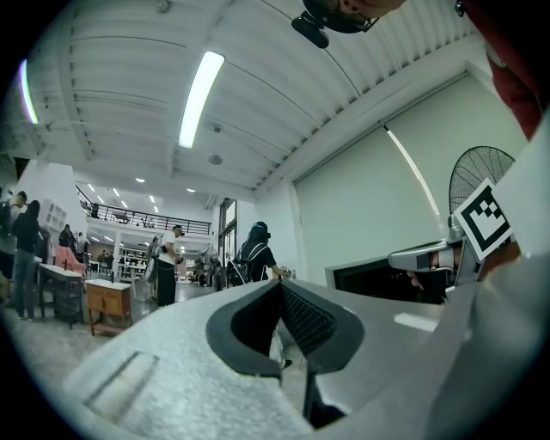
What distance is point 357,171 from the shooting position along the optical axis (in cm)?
156.3

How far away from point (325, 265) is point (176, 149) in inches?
116.64

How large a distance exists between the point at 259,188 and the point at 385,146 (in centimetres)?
249.8

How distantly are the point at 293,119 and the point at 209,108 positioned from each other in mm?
1137

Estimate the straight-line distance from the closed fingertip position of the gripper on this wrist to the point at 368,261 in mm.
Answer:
573

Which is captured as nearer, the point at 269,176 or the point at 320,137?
the point at 320,137

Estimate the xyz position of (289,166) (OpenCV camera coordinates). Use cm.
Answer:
(21.1, -91.3, 225.3)

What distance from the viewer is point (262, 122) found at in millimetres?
1582

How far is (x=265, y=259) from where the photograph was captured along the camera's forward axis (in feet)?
4.409

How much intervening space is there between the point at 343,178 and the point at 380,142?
722 millimetres

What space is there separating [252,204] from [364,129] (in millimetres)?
2798

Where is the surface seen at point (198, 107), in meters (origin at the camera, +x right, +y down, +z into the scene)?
(-0.795, -1.106, 0.965)

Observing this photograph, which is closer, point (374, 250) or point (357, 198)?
point (374, 250)

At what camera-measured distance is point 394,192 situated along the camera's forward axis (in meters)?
1.178

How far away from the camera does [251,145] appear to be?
1.936 m

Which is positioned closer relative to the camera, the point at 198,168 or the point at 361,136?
the point at 361,136

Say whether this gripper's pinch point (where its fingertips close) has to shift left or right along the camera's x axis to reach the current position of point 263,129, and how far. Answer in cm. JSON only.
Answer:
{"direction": "left", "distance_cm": 21.4}

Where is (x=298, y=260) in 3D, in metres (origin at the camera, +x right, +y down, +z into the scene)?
(0.320, 0.668, 1.894)

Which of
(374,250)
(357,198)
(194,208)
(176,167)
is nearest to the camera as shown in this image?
(374,250)

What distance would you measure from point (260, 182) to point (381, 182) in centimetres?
234.1

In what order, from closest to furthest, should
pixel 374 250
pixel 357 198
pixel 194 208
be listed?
pixel 374 250
pixel 357 198
pixel 194 208

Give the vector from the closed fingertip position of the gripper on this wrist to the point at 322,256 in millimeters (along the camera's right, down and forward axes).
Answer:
(651, 528, 1686)

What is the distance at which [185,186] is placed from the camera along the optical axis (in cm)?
219.8

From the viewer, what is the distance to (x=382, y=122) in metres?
1.242

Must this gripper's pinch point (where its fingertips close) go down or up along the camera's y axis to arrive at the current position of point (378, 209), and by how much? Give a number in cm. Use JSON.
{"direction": "up", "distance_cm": 14.3}

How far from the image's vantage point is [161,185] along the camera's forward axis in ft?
6.607

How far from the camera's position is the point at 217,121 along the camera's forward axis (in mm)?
1443
